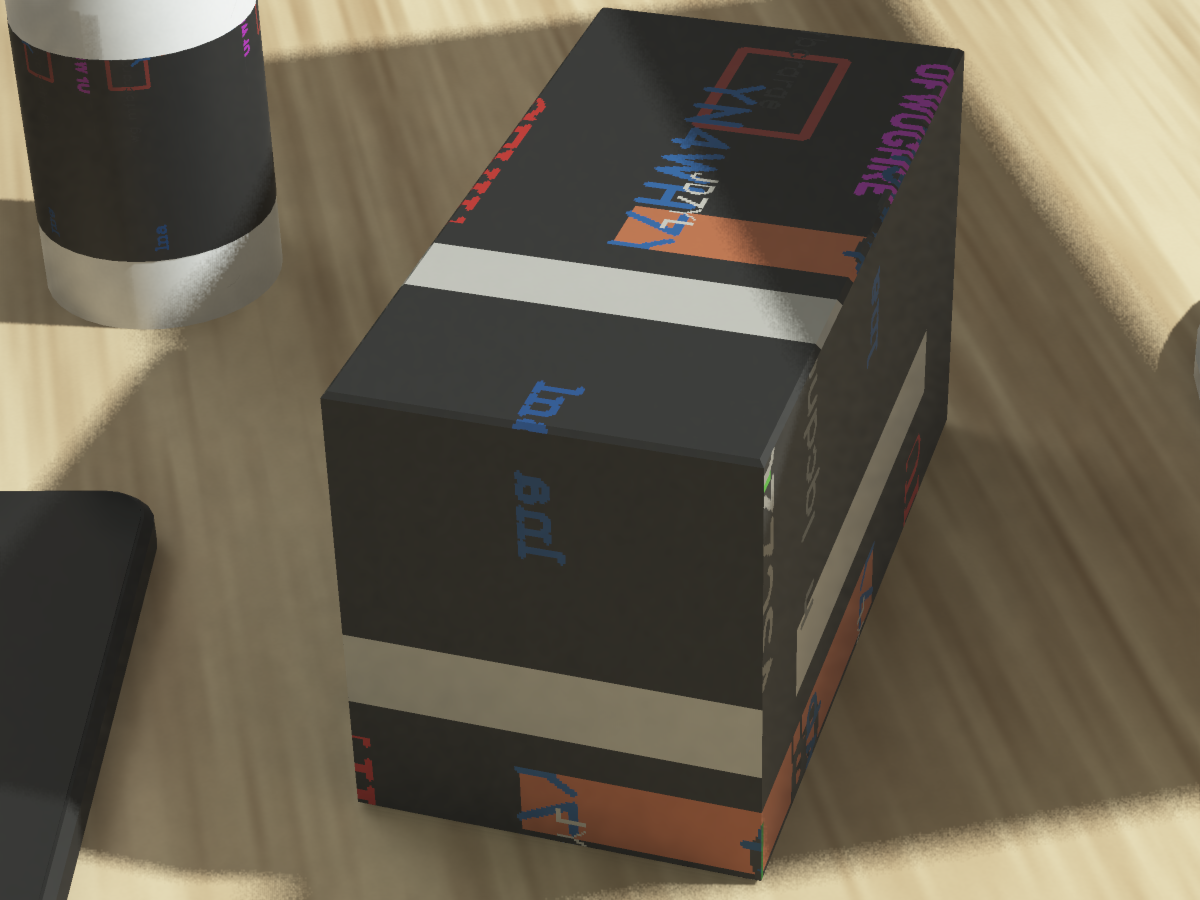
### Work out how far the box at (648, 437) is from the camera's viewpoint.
39.7 cm

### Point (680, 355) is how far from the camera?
41.4 cm

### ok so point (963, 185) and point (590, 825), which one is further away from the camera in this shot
Point (963, 185)

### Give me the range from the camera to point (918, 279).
48.2 cm

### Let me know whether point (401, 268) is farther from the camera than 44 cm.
Yep

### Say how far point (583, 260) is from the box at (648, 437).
4.8 cm

